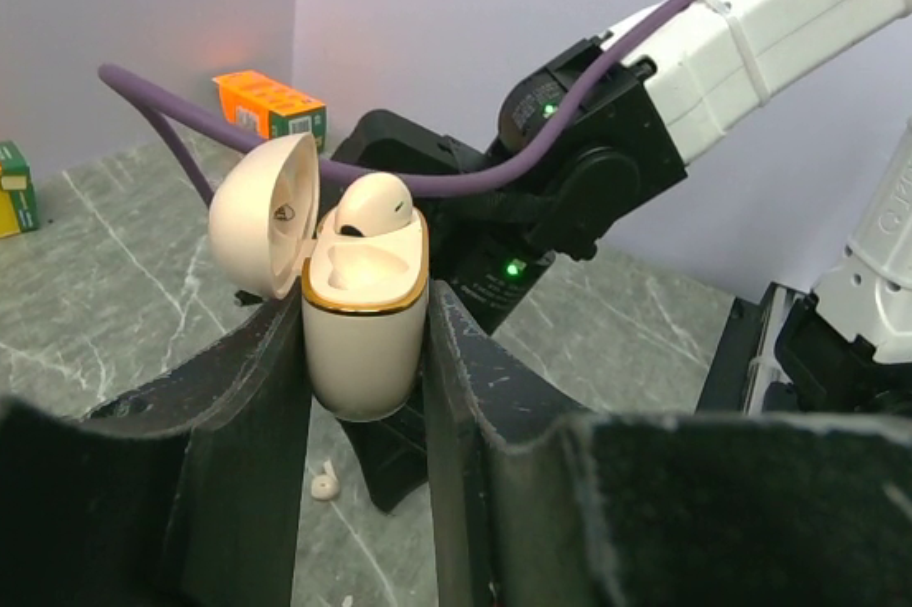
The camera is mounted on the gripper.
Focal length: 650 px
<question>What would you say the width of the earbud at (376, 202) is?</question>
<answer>15 mm.</answer>
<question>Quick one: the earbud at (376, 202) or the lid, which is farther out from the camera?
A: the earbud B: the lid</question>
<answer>A</answer>
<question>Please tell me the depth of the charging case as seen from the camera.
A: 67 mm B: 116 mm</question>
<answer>B</answer>
